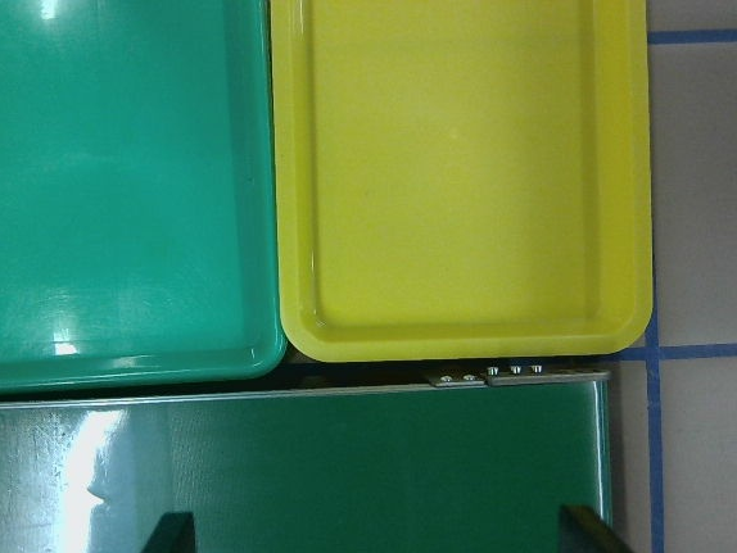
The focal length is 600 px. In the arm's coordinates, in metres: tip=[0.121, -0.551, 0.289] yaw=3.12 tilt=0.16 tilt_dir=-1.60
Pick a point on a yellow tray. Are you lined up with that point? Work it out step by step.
Yellow tray: pixel (461, 140)
Where the gripper would land: (349, 415)
Offset right in the image ≈ 0.090 m
Offset up in the image ≈ 0.196 m
Image right, in the arm's axes = (cos(yaw), sin(yaw)) = (cos(3.12), sin(3.12)) = (-1.000, 0.022)
Image up, in the arm's axes = (-sin(yaw), cos(yaw)) = (-0.022, -1.000)
Move = offset right × image right + offset up × image up = 0.090 × (-1.000, 0.022) + 0.196 × (-0.022, -1.000) = (-0.094, -0.194) m
Goal = tip + move = (0.121, -0.551) + (-0.094, -0.194) = (0.027, -0.745) m
Length of the move = √((-0.094)² + (-0.194)²) = 0.216 m
Lined up (within 0.02 m)? 0.216 ≥ 0.02, so no
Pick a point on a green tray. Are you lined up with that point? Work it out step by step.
Green tray: pixel (96, 134)
Where the gripper would land: (349, 415)
Offset right in the image ≈ -0.183 m
Offset up in the image ≈ 0.206 m
Image right, in the arm's axes = (cos(yaw), sin(yaw)) = (cos(3.12), sin(3.12)) = (-1.000, 0.022)
Image up, in the arm's axes = (-sin(yaw), cos(yaw)) = (-0.022, -1.000)
Move = offset right × image right + offset up × image up = -0.183 × (-1.000, 0.022) + 0.206 × (-0.022, -1.000) = (0.178, -0.210) m
Goal = tip + move = (0.121, -0.551) + (0.178, -0.210) = (0.299, -0.761) m
Length of the move = √(0.178² + (-0.210)²) = 0.275 m
Lined up (within 0.02 m)? 0.275 ≥ 0.02, so no
